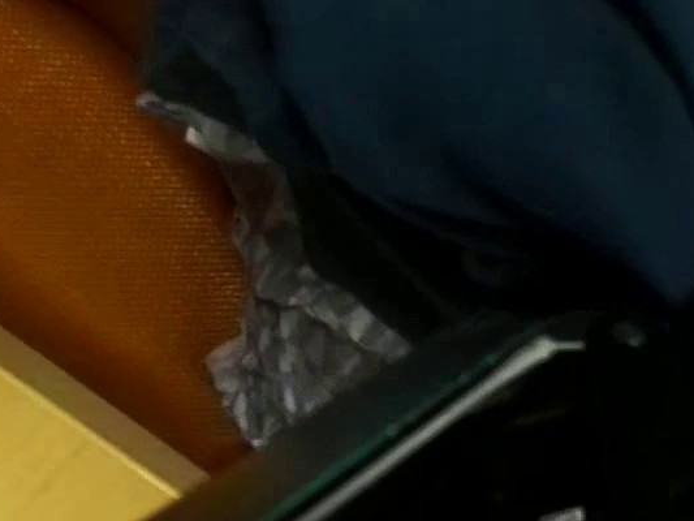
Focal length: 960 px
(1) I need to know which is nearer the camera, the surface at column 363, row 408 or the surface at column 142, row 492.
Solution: the surface at column 363, row 408
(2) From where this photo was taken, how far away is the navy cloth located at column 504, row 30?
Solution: 0.128 m
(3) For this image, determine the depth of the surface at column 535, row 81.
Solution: 0.128 m
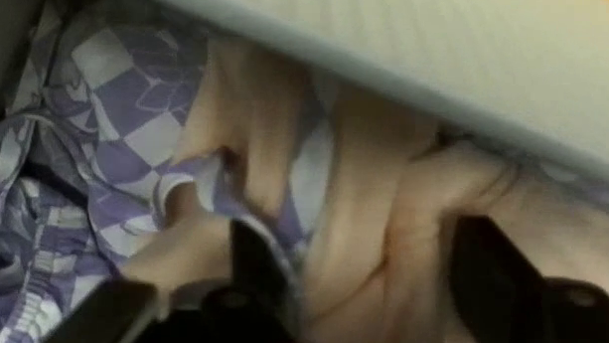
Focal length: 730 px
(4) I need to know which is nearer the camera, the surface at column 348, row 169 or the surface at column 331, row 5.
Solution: the surface at column 331, row 5
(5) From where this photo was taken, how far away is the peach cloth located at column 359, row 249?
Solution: 0.166 m
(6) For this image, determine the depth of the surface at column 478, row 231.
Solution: 0.162 m
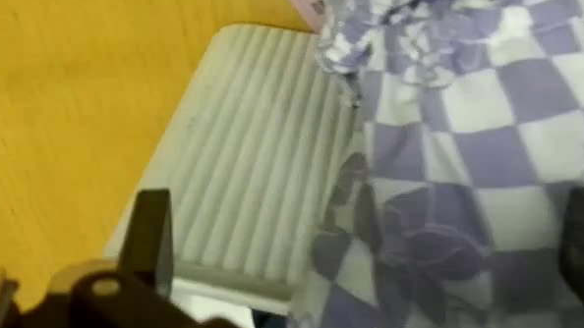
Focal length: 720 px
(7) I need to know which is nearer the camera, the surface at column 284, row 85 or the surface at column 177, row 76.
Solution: the surface at column 284, row 85
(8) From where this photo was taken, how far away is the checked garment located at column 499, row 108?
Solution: 0.170 m
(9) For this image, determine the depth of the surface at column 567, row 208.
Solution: 0.165 m
